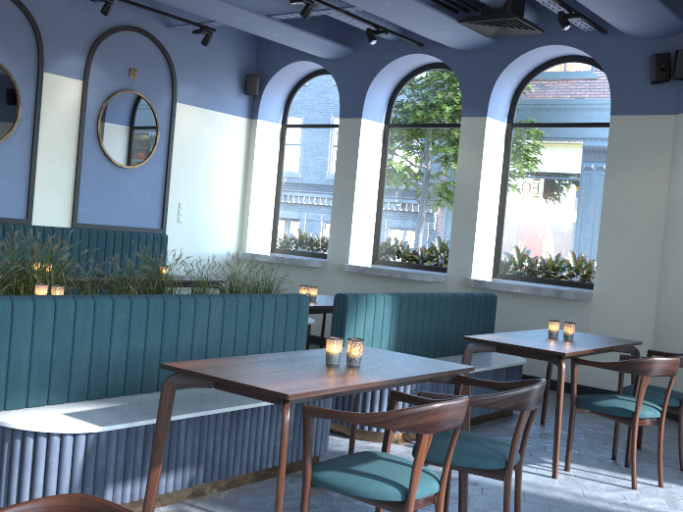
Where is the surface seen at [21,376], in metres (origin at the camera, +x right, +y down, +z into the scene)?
(-1.42, 0.53, 3.80)

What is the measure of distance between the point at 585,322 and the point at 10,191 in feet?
18.7

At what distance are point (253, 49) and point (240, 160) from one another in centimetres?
141

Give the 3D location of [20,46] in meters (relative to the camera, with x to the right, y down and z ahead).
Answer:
(-3.11, -2.03, 8.33)

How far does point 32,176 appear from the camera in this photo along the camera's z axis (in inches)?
336

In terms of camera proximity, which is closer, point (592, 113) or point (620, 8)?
point (620, 8)

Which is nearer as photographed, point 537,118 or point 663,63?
point 663,63

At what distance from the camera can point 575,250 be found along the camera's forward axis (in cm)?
900

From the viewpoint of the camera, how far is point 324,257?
10881mm

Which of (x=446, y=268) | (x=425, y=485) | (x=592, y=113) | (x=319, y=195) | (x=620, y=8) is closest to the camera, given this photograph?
(x=425, y=485)

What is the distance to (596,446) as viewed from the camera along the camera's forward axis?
623 centimetres

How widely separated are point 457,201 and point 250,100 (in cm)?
327

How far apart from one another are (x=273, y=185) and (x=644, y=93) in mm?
4917

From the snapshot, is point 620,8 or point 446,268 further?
point 446,268

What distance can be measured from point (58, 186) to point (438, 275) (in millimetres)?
4039

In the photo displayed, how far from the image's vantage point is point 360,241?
10230 mm

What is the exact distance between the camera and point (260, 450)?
4.53 metres

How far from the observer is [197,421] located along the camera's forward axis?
13.6 feet

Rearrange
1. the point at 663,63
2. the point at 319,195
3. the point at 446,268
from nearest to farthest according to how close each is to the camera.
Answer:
the point at 663,63 < the point at 446,268 < the point at 319,195

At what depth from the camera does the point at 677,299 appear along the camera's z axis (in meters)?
7.67

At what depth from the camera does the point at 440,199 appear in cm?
996

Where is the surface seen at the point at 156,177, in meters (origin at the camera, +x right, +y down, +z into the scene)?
(-2.11, -0.90, 9.86)

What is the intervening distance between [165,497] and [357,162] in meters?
6.45
